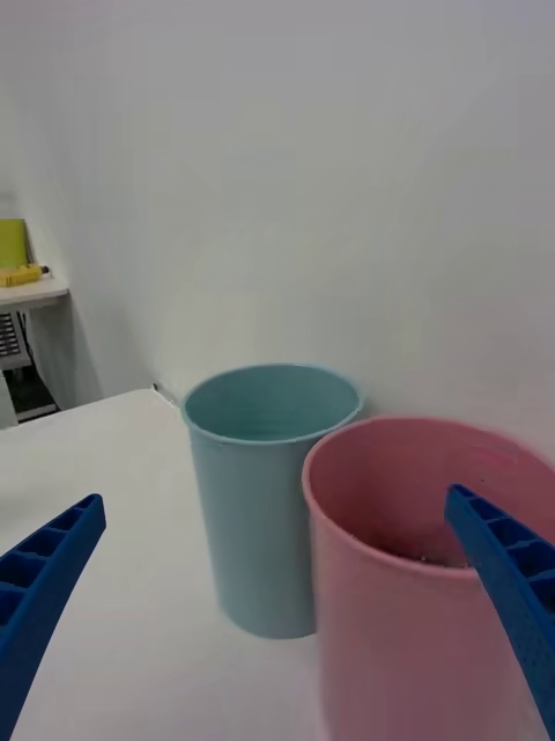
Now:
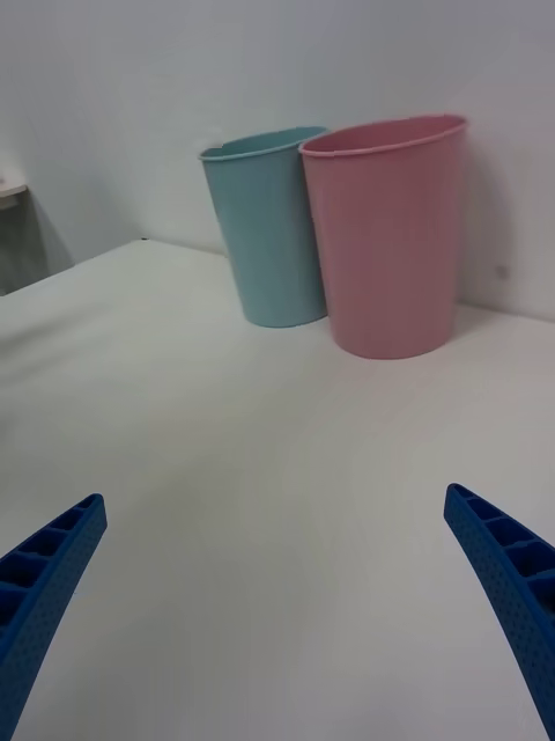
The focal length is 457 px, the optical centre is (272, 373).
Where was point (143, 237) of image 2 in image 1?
[155, 385]
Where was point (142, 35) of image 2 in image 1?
[182, 207]
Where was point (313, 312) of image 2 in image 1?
[308, 627]
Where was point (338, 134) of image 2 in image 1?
[375, 426]
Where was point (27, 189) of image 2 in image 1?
[68, 292]
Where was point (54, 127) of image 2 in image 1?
[96, 254]
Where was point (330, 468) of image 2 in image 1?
out of view
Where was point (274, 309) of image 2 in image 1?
[253, 614]
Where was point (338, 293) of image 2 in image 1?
[336, 676]
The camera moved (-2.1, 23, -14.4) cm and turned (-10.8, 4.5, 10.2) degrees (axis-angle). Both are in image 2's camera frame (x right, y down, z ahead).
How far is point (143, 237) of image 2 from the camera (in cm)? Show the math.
Same point in image 1: (155, 385)
Lens distortion: small
Corrected for the turn = (155, 385) rotated by (10.8, -4.5, -10.2) degrees = (111, 323)
Parallax in y = 323 - 237 = 86 px
Pixels from centre = 323 - 373 = -50 px
Depth = (focal length · move down - pixels from centre · move ahead) / parallax = (457 · 23 - (-50) · (-14.4)) / 86 = (10511 - 720) / 86 = 9791 / 86 = 113.8 cm
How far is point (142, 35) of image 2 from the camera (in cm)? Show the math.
Same point in image 1: (182, 207)
Lens distortion: too large to triangulate
Depth ≈ 75.4 cm
